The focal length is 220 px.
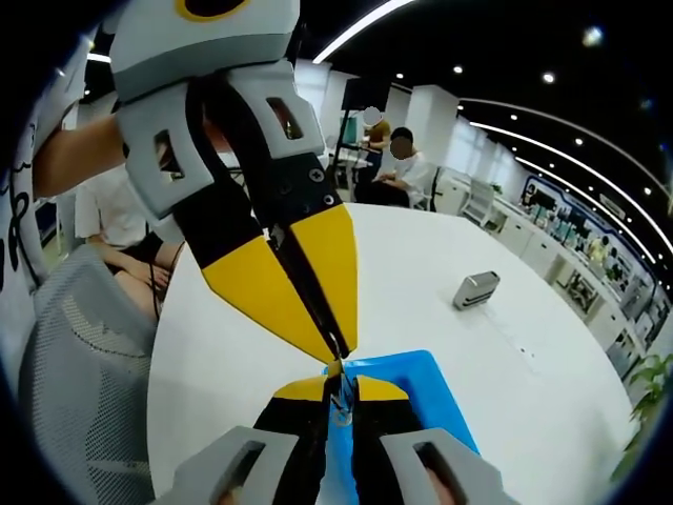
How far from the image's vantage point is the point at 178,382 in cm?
17.5

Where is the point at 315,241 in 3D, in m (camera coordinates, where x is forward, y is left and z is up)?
(0.069, 0.007, 0.008)

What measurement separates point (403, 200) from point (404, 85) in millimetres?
3402

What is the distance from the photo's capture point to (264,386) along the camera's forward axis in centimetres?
20.7

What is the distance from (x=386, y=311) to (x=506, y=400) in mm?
252

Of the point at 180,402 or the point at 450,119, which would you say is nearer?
the point at 180,402

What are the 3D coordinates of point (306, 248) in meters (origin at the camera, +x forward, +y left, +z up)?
(0.068, 0.010, 0.006)

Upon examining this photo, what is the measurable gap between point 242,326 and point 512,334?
1.621ft

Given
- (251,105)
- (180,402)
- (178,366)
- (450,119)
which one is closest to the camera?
(251,105)

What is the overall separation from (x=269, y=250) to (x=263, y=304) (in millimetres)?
16

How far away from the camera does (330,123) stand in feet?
12.288

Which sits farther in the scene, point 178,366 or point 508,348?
point 508,348

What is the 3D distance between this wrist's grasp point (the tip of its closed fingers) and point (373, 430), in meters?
0.070

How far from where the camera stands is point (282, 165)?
0.220 feet

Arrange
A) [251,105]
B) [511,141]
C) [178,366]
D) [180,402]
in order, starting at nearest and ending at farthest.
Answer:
[251,105], [180,402], [178,366], [511,141]

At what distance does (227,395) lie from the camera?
0.610 feet

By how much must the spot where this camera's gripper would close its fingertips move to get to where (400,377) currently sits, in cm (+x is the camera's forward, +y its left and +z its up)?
(11.2, -6.9, -7.1)

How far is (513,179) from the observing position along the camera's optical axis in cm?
423.5

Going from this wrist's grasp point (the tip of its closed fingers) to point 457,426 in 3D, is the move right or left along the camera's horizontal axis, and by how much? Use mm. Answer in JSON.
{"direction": "right", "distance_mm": 108}

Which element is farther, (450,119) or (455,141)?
(455,141)

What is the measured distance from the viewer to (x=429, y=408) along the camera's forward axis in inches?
7.39

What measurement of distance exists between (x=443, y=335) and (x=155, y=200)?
0.375m

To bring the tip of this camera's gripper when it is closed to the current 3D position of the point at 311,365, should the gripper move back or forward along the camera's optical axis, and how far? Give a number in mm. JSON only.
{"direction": "forward", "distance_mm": 118}

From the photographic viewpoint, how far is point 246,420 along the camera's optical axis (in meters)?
0.169

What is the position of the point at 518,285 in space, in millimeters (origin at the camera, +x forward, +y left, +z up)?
(523, -557, -58)

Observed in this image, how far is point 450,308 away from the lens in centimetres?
37.8

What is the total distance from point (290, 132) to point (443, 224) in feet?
2.832
